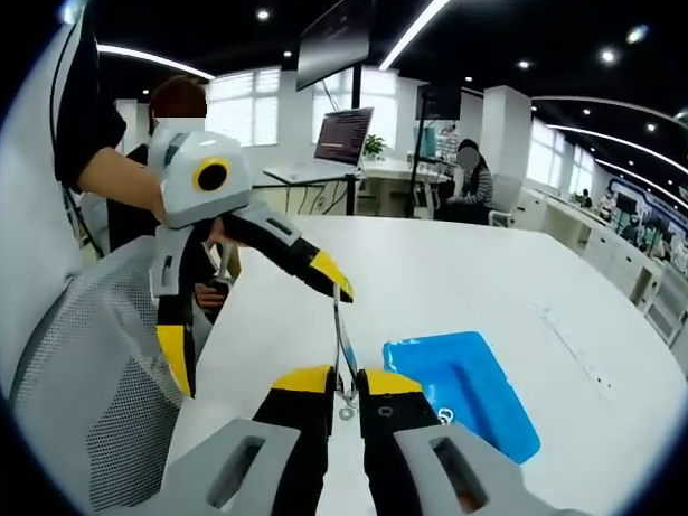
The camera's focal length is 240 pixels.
> What's the distance from my viewpoint to the point at [386, 225]? [millimeters] Just the number.
681
> The point at [487, 321] from the point at [316, 115], distance? [millimeters] Just the number.
4454
> Please report the distance between the lens and the point at [474, 319]. [millimeters] Just the number.
332
> From this vantage point, how far off is the small washer at [345, 413]? [millimeters] Just the number.
202
> Please report the distance between the lens and the point at [487, 321]. [millimeters] Just the number.
327
> Let me know the depth of the point at [195, 227]. [millimeters] Just the number.
163
> Which object lies further away from the lens, the point at [444, 296] or the point at [387, 180]?
point at [387, 180]
